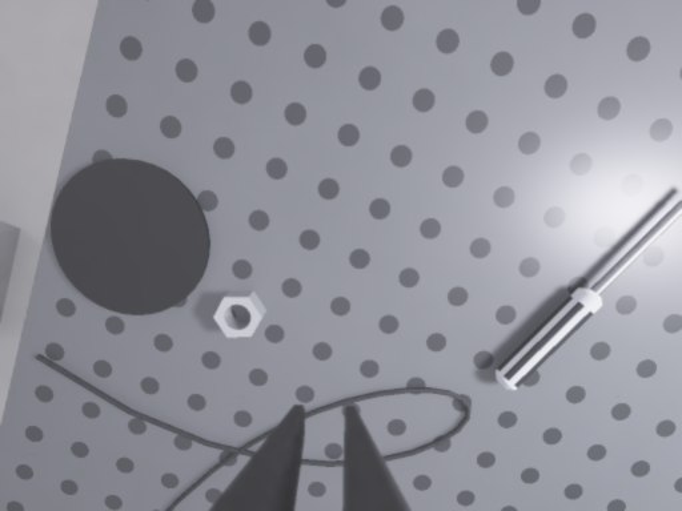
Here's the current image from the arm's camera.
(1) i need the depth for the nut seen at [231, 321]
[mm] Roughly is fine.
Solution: 239 mm
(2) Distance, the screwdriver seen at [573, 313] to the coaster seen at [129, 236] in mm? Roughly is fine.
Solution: 272 mm
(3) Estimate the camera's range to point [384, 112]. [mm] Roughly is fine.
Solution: 219 mm
